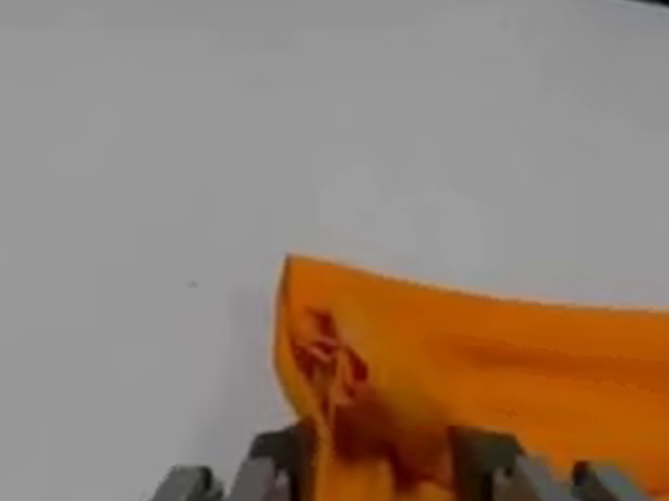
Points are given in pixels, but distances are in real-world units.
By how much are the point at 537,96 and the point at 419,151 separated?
0.113 meters

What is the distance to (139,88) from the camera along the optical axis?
0.376 meters

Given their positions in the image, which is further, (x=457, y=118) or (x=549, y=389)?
(x=457, y=118)

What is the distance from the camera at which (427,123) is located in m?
0.403

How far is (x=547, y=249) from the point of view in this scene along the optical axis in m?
0.333

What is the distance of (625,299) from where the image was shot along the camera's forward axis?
315mm

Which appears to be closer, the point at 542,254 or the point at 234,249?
the point at 234,249

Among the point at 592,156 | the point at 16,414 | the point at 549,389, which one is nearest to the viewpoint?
the point at 16,414

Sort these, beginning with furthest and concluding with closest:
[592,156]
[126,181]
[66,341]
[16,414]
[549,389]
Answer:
[592,156] → [126,181] → [549,389] → [66,341] → [16,414]

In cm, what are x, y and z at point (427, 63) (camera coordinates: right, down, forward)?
(5.2, -10.4, 46.1)

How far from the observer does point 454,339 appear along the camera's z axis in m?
0.270

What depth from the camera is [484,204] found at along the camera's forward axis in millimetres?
351

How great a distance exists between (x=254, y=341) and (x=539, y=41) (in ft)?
1.151

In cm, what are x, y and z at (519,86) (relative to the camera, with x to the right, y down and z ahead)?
(10.5, -9.2, 46.3)

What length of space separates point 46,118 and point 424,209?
161 mm

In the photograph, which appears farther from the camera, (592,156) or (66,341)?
(592,156)

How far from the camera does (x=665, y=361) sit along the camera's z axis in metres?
0.274

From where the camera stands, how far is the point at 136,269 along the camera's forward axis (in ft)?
0.905

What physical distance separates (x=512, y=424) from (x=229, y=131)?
17.8 centimetres

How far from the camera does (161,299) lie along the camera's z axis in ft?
0.874

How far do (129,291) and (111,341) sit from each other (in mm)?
24

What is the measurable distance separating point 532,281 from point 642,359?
0.053 meters

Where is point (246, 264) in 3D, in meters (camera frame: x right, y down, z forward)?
(-0.031, 0.005, 0.289)
